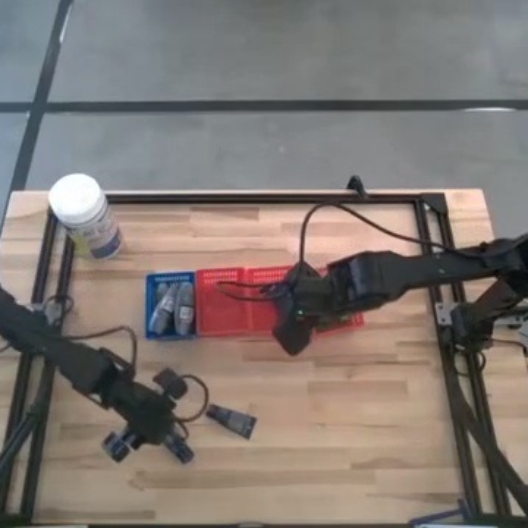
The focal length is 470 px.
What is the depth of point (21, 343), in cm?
88.3
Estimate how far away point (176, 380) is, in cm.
88.1
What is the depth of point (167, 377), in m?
0.894
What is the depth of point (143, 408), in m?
0.732
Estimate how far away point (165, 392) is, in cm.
88.2
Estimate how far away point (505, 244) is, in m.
0.636
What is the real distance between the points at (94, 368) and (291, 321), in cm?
32.8
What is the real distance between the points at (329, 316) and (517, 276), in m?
0.269
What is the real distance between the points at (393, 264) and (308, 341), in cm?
21.3
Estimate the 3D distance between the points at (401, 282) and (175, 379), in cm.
46.2
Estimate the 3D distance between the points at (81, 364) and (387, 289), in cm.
47.5
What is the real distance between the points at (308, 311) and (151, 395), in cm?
28.2
